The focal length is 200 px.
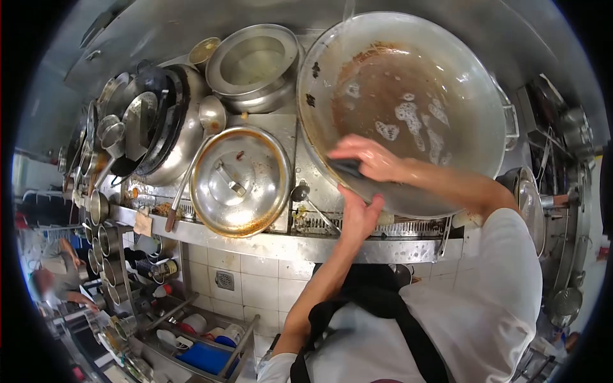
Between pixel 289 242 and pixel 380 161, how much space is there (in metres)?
0.379

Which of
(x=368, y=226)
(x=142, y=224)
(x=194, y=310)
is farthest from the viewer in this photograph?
(x=194, y=310)

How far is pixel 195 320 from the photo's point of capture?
104.1cm

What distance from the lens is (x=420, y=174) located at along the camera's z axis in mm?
348

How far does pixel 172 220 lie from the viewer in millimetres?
577

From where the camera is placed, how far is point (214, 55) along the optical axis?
1.726 feet

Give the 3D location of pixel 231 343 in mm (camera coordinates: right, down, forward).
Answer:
(-574, 1056, 951)

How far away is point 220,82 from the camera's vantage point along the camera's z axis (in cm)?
54.0

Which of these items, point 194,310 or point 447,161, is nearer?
point 447,161

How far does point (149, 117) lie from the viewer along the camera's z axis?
0.560 m

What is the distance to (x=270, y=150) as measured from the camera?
0.601m

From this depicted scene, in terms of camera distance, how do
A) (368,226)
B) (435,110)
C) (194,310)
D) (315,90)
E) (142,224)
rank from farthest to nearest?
(194,310) → (142,224) → (435,110) → (315,90) → (368,226)

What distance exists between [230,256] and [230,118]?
1120 mm

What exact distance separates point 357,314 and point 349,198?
0.220 metres

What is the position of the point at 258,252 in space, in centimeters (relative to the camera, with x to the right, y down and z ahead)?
(-18.2, 20.1, 59.3)

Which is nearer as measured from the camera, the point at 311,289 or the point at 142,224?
the point at 311,289

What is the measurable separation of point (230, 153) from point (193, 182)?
0.177 meters

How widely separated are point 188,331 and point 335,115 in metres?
1.679

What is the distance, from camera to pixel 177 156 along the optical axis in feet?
1.965

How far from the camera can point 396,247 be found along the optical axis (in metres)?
0.571

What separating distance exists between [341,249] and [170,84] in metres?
0.811

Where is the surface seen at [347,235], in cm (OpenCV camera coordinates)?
(6.0, 8.6, 35.7)

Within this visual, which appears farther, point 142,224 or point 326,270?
point 142,224
